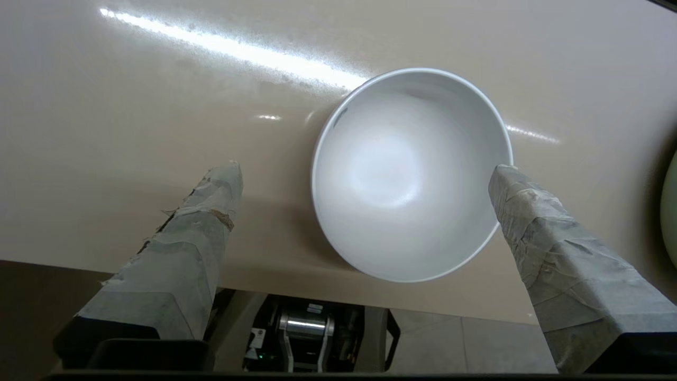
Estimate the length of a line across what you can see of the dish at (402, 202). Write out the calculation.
True span: about 10.9 cm
Endpoints: (384, 280), (434, 69)
Apparent span = sqrt((434 - 384)^2 + (280 - 69)^2) = 217 px
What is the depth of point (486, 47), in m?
0.237
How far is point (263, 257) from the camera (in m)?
0.230
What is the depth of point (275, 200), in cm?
22.6
